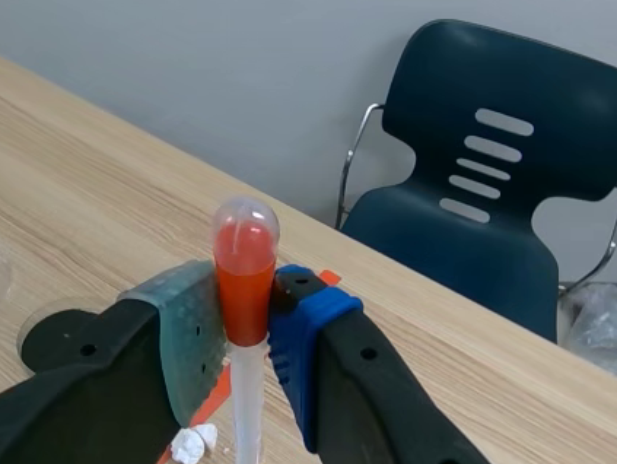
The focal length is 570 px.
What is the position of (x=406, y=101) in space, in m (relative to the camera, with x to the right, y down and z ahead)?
(0.183, -0.243, 1.093)

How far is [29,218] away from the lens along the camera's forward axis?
550mm

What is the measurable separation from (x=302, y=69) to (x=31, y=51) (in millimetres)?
515

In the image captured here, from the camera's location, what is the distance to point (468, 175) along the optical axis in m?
1.174

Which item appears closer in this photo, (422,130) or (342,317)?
(342,317)

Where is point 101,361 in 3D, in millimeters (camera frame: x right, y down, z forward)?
(-30, 19, 81)

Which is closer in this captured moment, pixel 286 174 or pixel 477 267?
pixel 477 267

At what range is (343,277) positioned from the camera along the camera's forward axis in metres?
0.569

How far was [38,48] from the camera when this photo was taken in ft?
3.549

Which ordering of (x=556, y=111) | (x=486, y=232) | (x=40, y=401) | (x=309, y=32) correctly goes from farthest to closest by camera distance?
(x=486, y=232) > (x=309, y=32) > (x=556, y=111) > (x=40, y=401)

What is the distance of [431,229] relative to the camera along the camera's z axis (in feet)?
3.841

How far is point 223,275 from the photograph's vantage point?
0.359 feet

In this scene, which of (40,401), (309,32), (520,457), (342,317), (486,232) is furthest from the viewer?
(486,232)

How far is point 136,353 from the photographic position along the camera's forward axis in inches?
3.42

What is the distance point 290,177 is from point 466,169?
1.277 ft

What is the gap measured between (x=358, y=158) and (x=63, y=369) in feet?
4.006

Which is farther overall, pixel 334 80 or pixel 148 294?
pixel 334 80

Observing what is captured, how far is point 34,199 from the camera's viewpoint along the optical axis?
22.57 inches

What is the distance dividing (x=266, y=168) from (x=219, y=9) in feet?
1.186

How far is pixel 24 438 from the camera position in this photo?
0.064 meters

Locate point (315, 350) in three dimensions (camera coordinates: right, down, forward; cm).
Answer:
(0.1, 2.0, 9.5)

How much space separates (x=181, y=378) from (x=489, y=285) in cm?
103.9

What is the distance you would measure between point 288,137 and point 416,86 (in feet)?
1.006
